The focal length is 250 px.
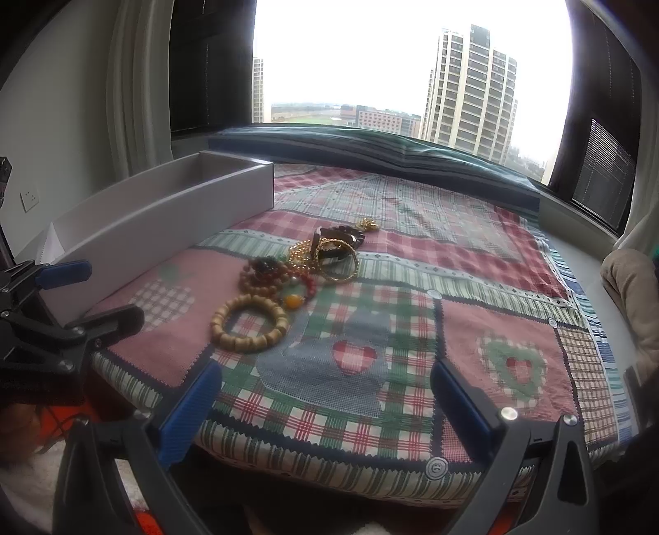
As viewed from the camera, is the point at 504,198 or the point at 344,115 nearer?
the point at 504,198

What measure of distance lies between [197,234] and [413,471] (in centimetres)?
45.6

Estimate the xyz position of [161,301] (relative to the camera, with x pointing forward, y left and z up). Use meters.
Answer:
(0.297, 0.225, -0.025)

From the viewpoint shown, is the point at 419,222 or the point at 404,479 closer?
the point at 404,479

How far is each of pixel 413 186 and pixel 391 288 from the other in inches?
18.72

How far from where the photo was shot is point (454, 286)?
357 millimetres

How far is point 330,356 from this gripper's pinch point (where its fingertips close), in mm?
132

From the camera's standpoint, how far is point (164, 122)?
2.227 ft

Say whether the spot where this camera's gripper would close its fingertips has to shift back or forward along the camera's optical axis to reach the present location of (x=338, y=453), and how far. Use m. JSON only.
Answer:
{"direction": "forward", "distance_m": 0.048}

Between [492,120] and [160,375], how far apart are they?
44.60 inches

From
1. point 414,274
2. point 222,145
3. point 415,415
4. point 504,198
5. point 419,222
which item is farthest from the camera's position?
point 222,145

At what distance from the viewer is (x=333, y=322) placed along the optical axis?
11.52 inches

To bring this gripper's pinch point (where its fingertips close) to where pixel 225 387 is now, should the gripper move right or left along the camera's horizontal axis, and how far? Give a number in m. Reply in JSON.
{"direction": "left", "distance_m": 0.096}

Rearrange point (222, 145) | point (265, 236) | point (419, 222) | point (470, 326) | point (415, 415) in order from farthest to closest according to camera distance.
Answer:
point (222, 145) → point (419, 222) → point (265, 236) → point (470, 326) → point (415, 415)

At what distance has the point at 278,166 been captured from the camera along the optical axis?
29.25 inches

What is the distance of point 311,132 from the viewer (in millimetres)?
721

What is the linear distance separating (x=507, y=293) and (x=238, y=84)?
3.652 ft

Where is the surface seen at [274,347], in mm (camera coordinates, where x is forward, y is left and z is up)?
(262, 54, -69)

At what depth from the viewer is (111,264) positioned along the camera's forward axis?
281mm

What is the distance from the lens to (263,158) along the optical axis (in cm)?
77.5

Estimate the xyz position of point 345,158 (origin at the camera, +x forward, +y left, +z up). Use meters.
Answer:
(0.721, -0.065, 0.390)

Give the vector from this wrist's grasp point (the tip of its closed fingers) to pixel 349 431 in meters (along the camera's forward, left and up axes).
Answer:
(0.066, -0.020, -0.093)

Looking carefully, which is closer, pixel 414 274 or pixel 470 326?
pixel 470 326

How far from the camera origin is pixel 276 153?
2.490ft

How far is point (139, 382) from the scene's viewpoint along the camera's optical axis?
0.673 feet

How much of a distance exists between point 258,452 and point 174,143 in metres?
1.133

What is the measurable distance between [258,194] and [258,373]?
0.363 m
